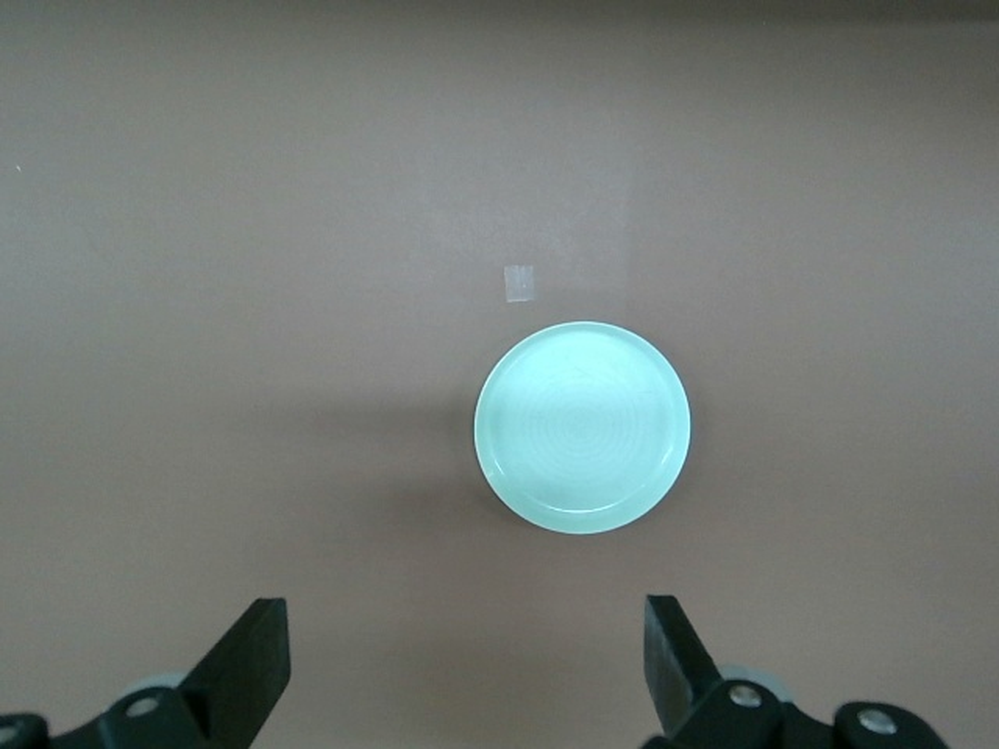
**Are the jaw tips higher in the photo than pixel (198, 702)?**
yes

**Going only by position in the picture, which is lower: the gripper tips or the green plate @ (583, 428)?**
the gripper tips

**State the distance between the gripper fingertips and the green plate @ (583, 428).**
14.7 in

